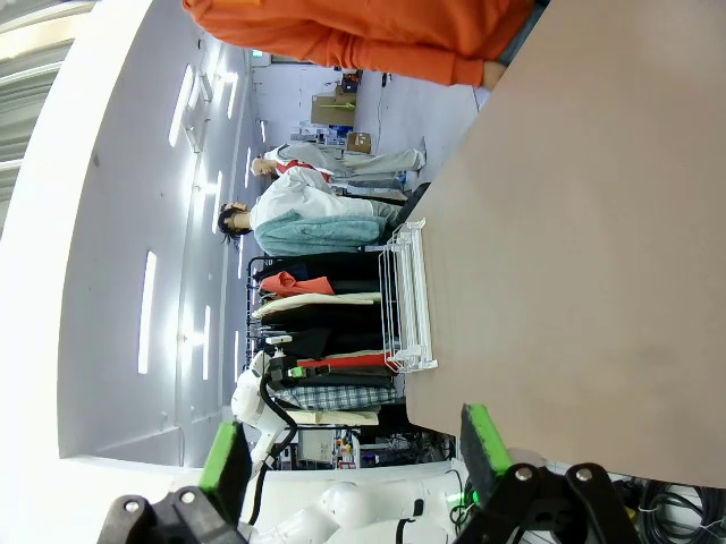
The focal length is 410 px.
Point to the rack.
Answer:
(408, 294)

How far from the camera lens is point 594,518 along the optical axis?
0.072 metres

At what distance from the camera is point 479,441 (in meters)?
0.110

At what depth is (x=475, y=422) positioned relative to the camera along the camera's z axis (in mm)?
118

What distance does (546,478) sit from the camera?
9.3 centimetres

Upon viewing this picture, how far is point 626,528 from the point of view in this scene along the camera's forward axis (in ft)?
0.223

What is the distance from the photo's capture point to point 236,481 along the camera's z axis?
11.0 centimetres

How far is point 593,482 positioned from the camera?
82 mm
